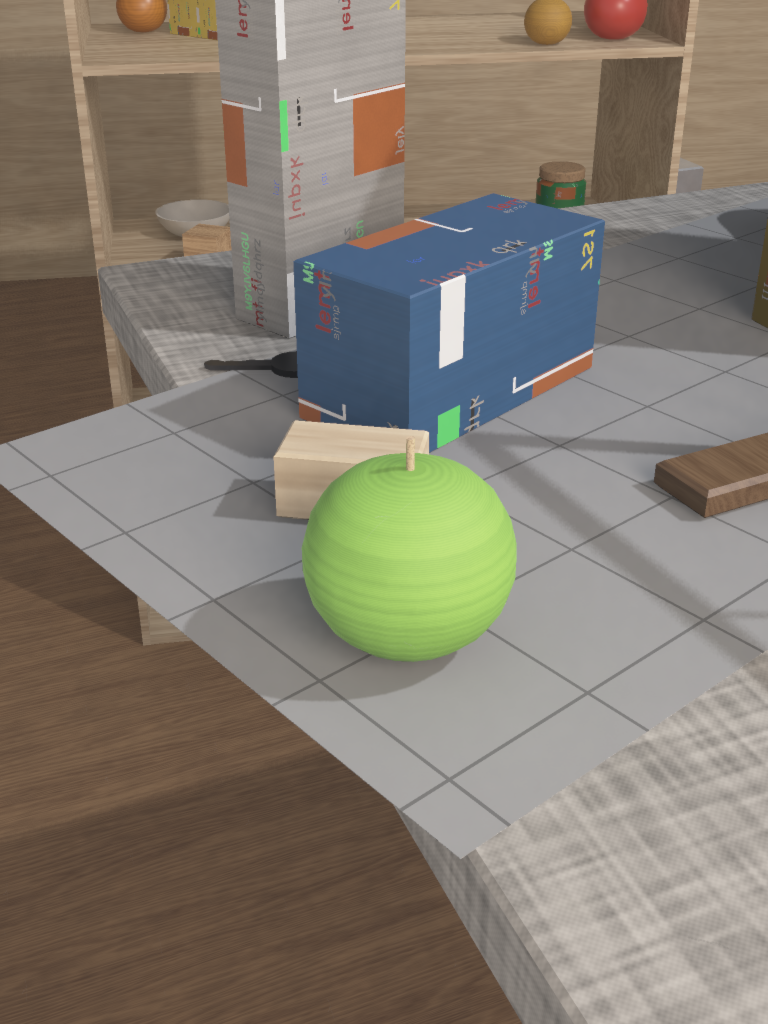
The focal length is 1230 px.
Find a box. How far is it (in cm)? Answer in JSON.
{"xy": [447, 317], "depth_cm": 47.6}
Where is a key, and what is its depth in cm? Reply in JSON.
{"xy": [274, 364], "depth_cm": 56.8}
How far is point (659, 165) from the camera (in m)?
1.702
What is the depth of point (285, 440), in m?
0.449
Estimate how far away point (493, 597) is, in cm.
35.7
